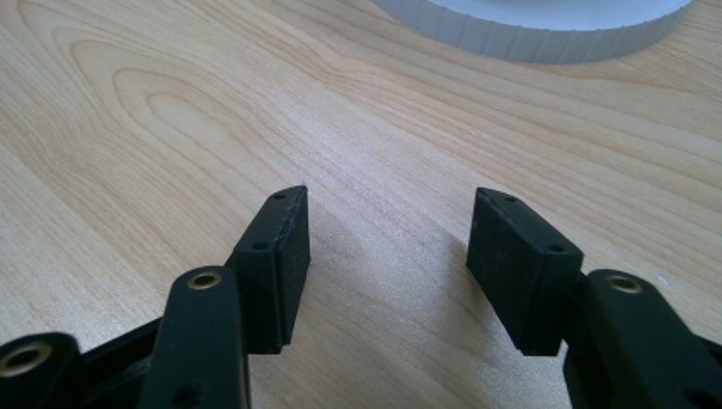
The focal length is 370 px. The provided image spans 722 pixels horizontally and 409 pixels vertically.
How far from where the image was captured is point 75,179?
0.399ft

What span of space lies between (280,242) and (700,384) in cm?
6.4

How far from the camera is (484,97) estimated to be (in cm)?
14.1

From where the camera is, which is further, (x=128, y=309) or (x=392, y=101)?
(x=392, y=101)

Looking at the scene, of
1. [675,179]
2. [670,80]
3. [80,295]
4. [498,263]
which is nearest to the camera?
[498,263]

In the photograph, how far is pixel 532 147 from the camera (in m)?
0.129

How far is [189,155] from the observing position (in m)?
0.127

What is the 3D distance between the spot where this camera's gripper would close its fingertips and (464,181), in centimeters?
3.0

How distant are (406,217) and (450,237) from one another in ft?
0.048

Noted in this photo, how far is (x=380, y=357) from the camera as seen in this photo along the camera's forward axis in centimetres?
9.5

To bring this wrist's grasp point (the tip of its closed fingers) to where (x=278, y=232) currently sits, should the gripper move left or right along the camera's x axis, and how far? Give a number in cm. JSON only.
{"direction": "left", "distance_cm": 2.5}

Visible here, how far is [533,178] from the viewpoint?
4.84 inches

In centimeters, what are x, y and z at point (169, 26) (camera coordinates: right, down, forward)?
(-8.4, -7.8, 16.2)

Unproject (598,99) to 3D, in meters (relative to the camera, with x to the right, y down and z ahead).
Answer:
(0.091, -0.040, 0.141)

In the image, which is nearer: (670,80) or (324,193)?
(324,193)

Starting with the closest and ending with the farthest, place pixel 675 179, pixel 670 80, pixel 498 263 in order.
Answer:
pixel 498 263
pixel 675 179
pixel 670 80

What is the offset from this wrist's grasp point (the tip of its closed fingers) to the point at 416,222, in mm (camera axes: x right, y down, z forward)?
(8, -1, 2)

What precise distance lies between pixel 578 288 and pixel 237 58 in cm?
14.4

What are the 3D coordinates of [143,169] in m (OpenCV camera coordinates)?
(-0.073, -0.012, 0.124)

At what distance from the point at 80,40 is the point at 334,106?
0.116m

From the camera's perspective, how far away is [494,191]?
0.298 ft

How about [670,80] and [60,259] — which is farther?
[670,80]

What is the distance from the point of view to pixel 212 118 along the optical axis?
0.135 metres

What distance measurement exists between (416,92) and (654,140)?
0.285ft

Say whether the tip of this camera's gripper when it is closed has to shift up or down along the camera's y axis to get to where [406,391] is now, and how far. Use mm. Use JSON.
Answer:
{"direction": "down", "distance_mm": 40}

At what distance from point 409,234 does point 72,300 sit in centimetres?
9.7

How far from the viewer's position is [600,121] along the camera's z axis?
5.33 inches
